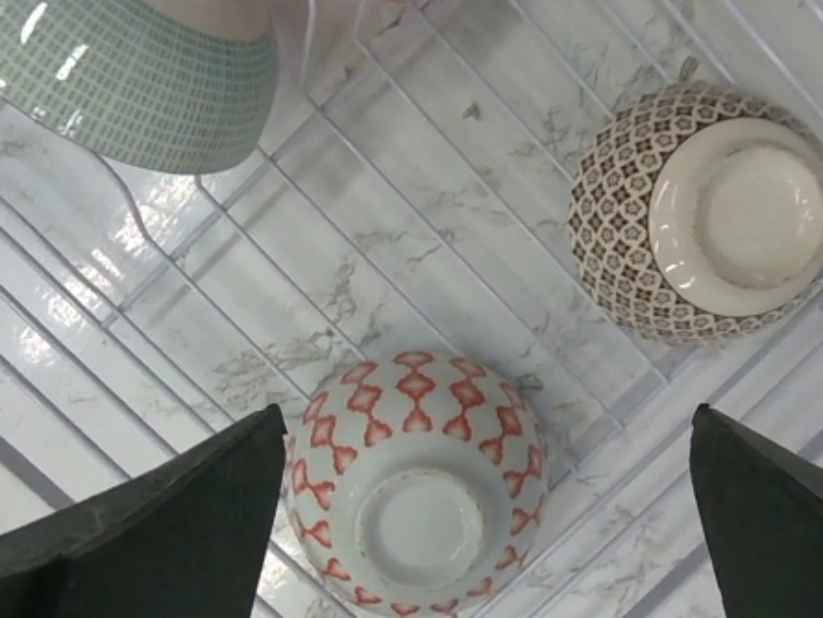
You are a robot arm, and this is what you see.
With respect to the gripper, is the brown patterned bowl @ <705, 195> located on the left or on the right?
right
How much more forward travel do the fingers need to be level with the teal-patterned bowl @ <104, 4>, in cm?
12
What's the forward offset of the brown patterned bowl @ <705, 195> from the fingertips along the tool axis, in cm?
12
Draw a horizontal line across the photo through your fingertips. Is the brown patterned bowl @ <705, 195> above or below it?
above
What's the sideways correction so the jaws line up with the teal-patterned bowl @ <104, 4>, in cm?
11 left
